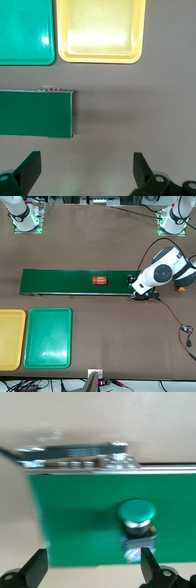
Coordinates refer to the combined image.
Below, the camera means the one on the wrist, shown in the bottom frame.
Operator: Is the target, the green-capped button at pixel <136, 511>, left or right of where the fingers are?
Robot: right
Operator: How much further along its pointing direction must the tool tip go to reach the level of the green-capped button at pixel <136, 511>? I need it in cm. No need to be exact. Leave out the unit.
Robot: 3
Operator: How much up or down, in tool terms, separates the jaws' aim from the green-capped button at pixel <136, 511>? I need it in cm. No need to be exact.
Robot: up by 4
